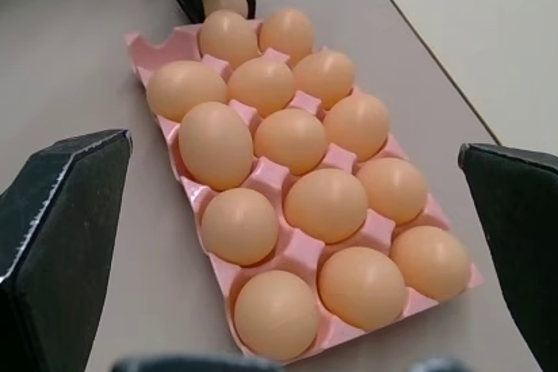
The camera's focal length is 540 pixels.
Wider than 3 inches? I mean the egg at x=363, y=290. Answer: no
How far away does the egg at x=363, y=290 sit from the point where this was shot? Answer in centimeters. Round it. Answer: Looks like 25 centimeters.
